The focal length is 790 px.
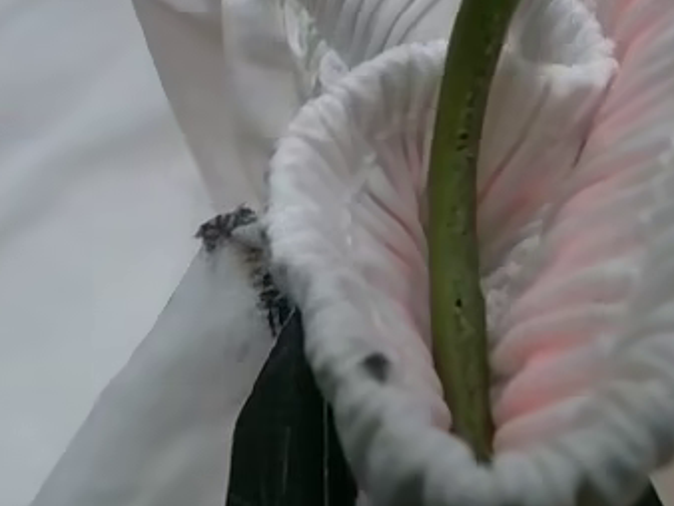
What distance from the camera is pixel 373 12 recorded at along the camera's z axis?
9.2cm

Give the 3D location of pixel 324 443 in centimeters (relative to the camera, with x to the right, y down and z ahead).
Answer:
(-0.1, 1.7, 6.9)

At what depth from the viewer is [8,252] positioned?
0.244 meters

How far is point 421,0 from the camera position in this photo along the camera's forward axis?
0.088 m

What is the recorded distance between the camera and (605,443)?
0.067 metres

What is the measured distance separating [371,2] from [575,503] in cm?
6.0

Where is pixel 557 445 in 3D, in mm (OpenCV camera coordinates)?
(19, 16, 67)

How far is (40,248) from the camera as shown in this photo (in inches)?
9.65

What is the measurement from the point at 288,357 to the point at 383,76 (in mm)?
27

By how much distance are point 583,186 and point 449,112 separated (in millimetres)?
15

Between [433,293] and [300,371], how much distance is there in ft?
0.048

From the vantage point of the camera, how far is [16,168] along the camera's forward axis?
0.267 meters

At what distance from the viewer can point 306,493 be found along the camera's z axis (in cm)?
6.6

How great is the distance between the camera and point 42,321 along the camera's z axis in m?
0.230

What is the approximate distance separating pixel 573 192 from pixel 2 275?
208 millimetres

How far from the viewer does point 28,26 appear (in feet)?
0.912

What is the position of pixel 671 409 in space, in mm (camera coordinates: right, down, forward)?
(30, 14, 70)

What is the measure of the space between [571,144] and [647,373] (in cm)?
2.2
